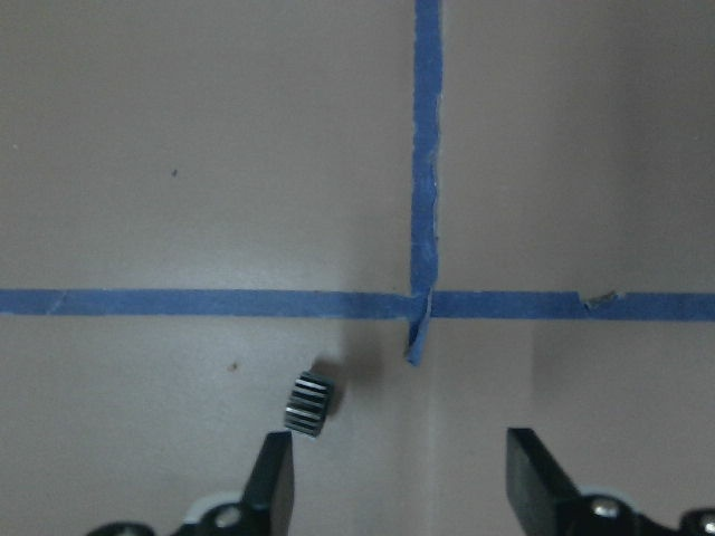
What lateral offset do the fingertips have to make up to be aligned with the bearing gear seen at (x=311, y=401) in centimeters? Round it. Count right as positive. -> -3
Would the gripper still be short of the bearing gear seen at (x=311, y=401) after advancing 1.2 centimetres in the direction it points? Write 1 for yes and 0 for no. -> 1
